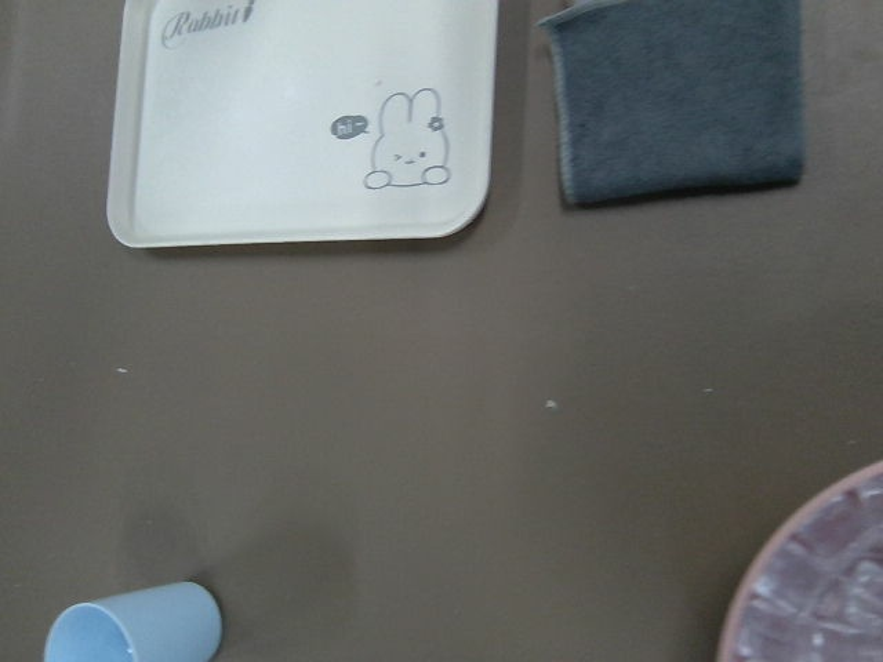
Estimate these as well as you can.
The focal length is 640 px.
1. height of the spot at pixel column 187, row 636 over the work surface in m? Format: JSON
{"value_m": 0.038}
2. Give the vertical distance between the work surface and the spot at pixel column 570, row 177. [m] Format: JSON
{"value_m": 0.016}
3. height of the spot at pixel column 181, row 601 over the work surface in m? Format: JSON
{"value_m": 0.031}
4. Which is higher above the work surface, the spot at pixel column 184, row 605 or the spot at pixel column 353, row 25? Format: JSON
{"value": "spot at pixel column 184, row 605"}
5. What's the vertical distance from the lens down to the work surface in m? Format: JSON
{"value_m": 0.367}
